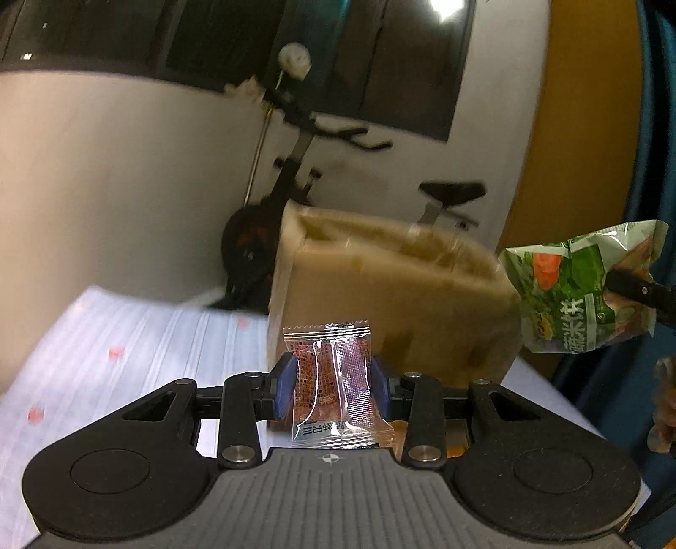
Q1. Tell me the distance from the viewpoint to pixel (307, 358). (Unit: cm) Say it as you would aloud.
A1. fourteen centimetres

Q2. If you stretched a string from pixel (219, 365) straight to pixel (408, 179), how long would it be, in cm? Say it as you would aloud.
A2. one hundred fourteen centimetres

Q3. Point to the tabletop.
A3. (126, 338)

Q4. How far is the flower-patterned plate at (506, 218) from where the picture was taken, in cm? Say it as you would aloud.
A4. not visible

